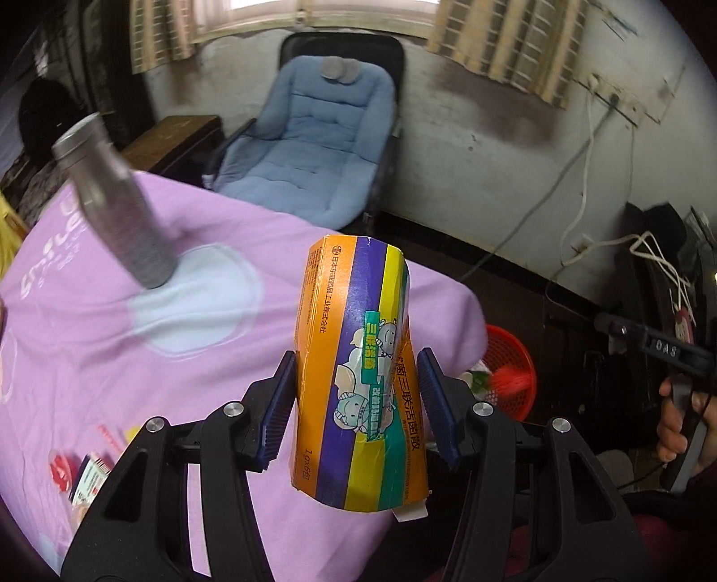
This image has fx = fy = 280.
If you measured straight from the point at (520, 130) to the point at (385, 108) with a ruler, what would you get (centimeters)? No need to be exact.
44
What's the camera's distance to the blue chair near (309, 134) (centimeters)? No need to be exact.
84
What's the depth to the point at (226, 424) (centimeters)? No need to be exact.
7
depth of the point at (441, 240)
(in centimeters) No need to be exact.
122
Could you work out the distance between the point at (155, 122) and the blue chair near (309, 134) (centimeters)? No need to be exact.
124
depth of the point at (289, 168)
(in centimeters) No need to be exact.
82
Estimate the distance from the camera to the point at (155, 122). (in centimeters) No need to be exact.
113
